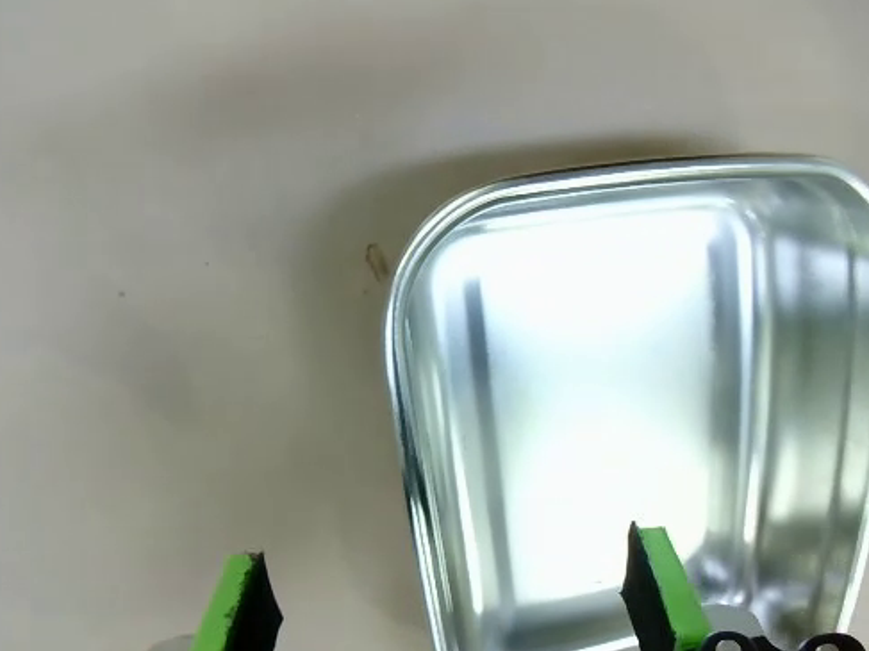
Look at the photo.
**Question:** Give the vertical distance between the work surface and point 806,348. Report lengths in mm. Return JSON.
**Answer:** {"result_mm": 17}

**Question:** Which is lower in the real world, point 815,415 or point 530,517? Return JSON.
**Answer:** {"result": "point 530,517"}

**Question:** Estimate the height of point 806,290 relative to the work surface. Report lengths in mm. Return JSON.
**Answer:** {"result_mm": 17}

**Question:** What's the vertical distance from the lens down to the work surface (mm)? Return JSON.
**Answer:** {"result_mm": 173}

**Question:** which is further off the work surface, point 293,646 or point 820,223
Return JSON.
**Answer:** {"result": "point 820,223"}

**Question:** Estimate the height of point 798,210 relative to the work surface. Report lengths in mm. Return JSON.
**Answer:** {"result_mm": 16}

